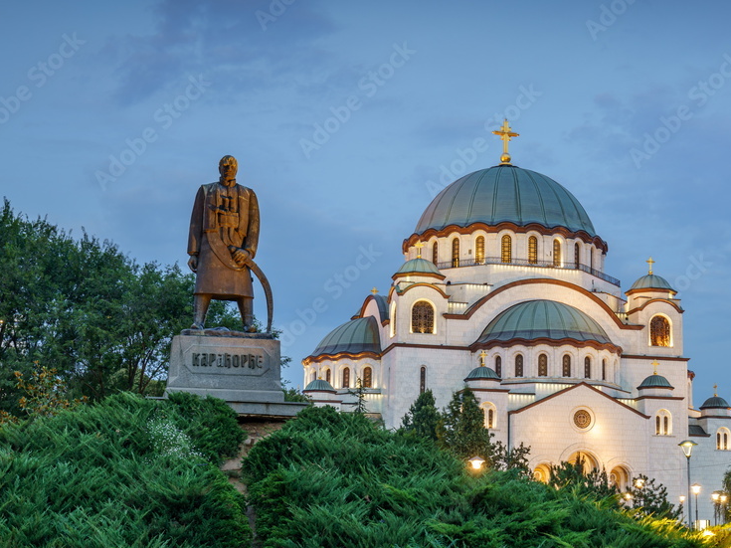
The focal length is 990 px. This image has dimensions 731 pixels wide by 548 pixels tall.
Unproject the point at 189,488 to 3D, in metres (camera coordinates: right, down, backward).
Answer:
(-1.85, 2.27, -10.55)

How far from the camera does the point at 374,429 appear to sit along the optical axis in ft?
44.8

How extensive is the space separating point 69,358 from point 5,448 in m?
17.6

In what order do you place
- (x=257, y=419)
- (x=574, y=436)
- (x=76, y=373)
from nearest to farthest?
(x=257, y=419), (x=76, y=373), (x=574, y=436)

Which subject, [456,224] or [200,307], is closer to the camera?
[200,307]

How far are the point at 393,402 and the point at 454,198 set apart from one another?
1234 centimetres

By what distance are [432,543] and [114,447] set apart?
4324mm

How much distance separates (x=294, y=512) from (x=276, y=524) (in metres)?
0.52

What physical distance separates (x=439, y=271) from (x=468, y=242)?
2166 millimetres

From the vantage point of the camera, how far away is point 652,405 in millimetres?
46811

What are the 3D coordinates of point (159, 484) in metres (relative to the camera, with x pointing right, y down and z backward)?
(-2.18, 2.24, -10.63)

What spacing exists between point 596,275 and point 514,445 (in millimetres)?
13438

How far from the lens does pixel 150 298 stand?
1132 inches

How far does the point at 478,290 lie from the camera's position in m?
50.0

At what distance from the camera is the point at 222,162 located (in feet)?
50.8

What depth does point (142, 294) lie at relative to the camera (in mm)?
28815

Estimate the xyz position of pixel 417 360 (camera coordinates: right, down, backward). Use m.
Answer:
(2.51, 4.20, -48.00)

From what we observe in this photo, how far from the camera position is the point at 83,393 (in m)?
30.1

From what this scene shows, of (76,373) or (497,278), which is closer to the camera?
(76,373)

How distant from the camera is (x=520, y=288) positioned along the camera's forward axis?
1943 inches

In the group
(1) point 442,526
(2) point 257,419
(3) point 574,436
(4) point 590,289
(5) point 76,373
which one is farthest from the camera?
(4) point 590,289

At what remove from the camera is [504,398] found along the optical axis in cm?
4413

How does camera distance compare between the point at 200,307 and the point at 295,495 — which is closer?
the point at 295,495
